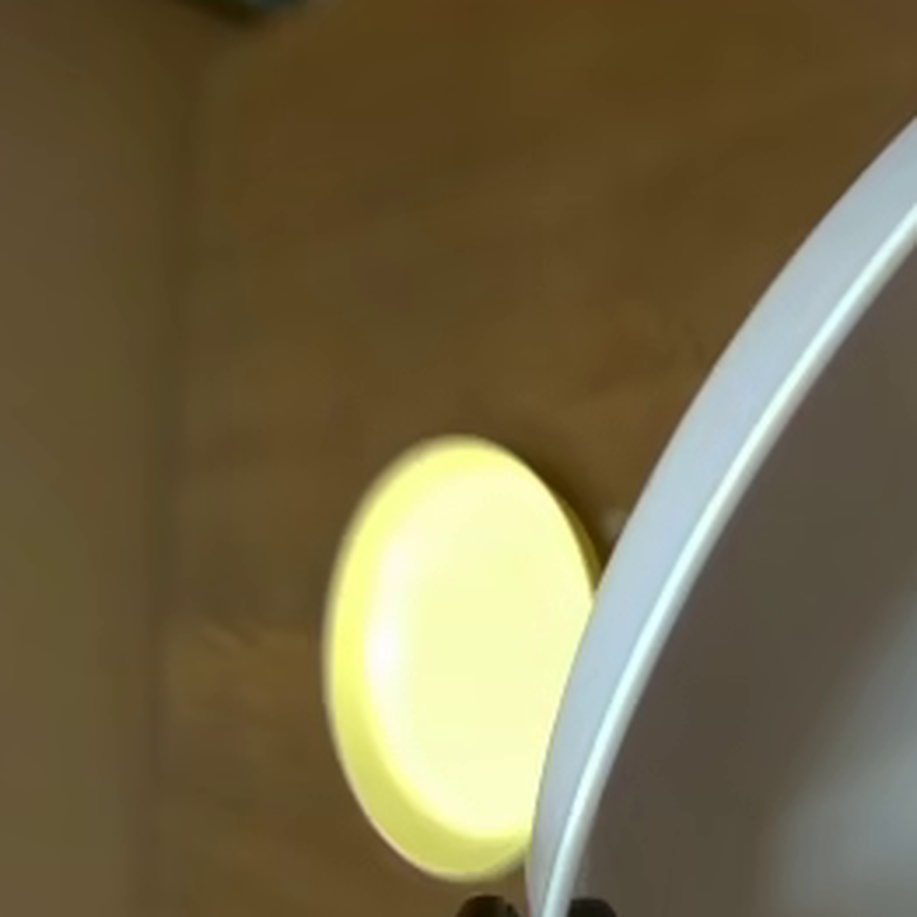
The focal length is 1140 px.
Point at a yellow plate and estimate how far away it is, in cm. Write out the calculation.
Position in the image: (467, 565)
Edges: (394, 846), (498, 449)
Apparent size = sqrt((498 - 394)^2 + (846 - 449)^2) = 410 px
True size: about 18.2 cm
Distance = focal length * true size / apparent size = 1140 * 18.2 / 410 = 50.6 cm
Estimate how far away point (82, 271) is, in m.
0.714
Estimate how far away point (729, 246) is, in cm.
41.6
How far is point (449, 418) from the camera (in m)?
0.532
